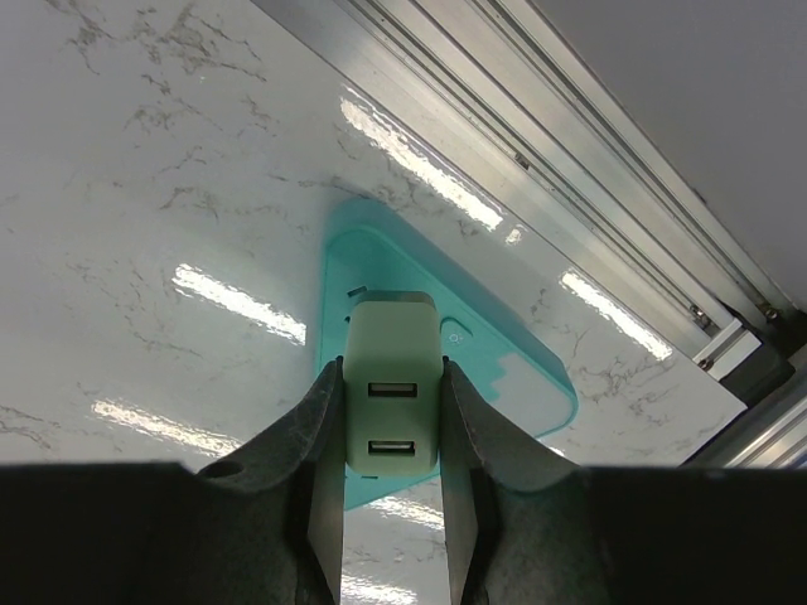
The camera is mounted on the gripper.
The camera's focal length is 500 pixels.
To focus on the teal power strip instead of the pale green USB plug adapter, should a photographer set the lens nearer or farther?
=> Farther.
For the pale green USB plug adapter and the teal power strip to be equally far from the camera by moving only the teal power strip, should the teal power strip go away from the camera or toward the camera?
=> Toward the camera.
When a scanner sweeps this picture from top to bottom, does it reach the teal power strip later than the pale green USB plug adapter?
=> No.
